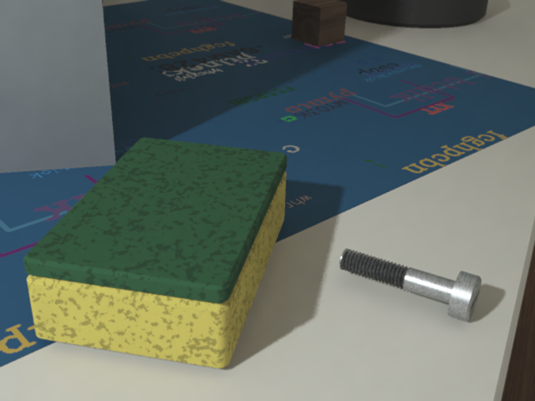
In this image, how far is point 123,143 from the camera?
0.338 metres

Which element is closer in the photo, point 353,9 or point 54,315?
point 54,315

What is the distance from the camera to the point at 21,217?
26.9 cm

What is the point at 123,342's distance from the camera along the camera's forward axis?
0.196 meters

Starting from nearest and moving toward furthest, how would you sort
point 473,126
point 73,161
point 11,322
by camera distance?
1. point 11,322
2. point 73,161
3. point 473,126

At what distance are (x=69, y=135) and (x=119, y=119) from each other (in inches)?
2.59

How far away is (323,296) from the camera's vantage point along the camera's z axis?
22.8 cm

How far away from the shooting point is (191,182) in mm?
234

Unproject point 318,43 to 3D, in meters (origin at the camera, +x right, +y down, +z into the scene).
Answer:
(0.039, -0.118, 0.508)

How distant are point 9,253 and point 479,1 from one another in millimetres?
473

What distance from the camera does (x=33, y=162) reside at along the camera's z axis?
305 mm

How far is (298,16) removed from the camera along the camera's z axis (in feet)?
1.690

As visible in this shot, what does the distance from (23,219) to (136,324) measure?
0.332 feet

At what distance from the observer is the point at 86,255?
19.2cm

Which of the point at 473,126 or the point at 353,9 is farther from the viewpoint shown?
the point at 353,9

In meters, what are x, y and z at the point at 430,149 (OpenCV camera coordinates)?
(0.083, -0.026, 0.342)
